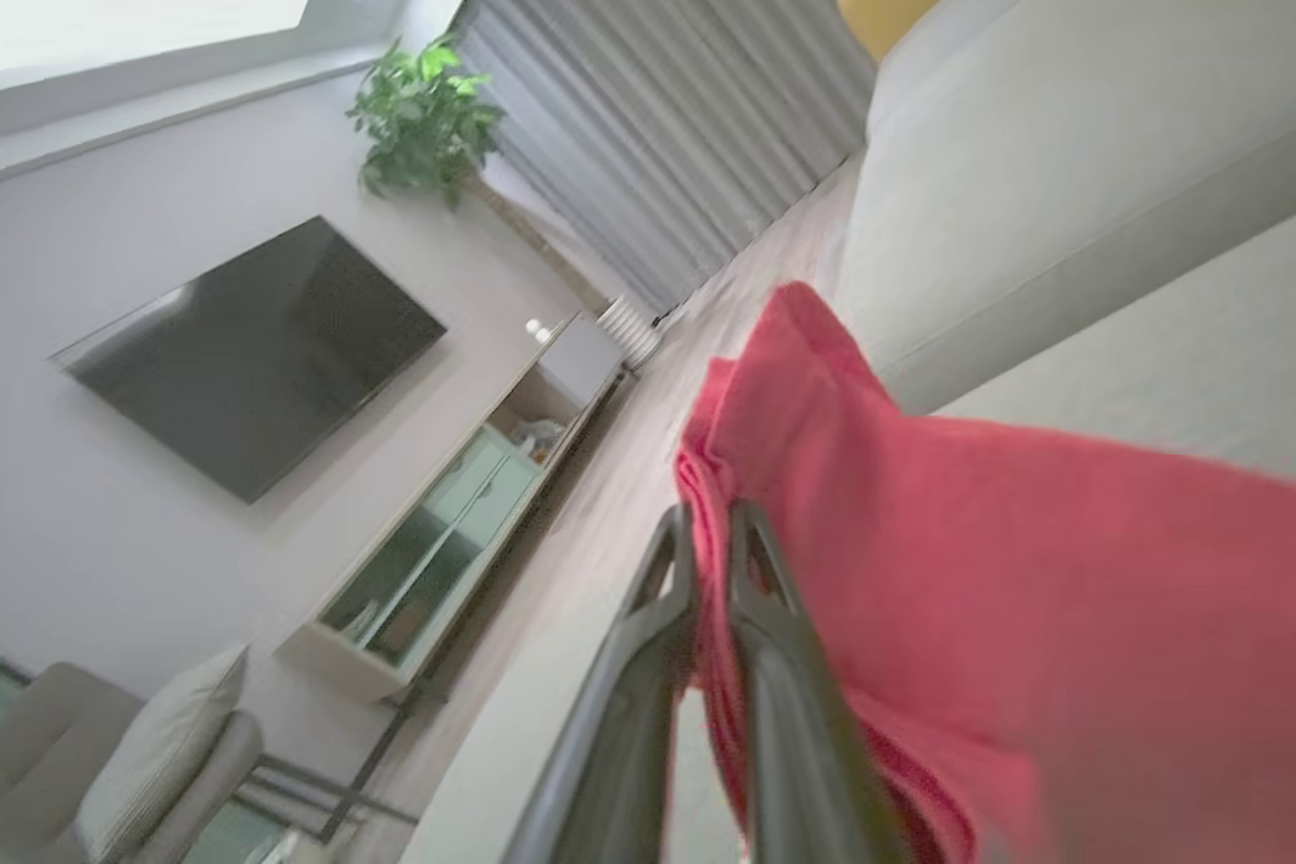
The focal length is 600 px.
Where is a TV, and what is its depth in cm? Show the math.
Location: (250, 354)
Edges: (191, 280), (330, 436)
Span in the image = sqrt((330 - 191)**2 + (436 - 280)**2) = 209 px
Real span ~ 73.0 cm
Depth = focal length * real span / span in the image = 600 * 73.0 / 209 = 209.6 cm
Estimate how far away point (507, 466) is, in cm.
245.6
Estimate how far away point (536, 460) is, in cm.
277.9
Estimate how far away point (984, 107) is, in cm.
81.2
